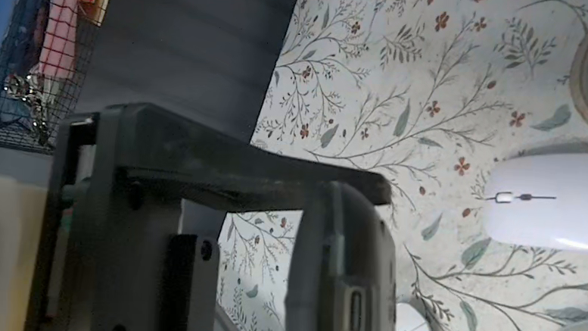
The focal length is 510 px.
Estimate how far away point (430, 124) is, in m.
0.445
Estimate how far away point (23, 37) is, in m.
0.457
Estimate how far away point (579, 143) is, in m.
0.334
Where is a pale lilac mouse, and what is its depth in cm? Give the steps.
Position in the image: (576, 198)
Edges: (575, 154), (575, 250)
Apparent size = 250 - 154 = 96 px
Real size ≈ 5.4 cm
Distance = focal length * real size / apparent size = 510 * 5.4 / 96 = 28.7 cm
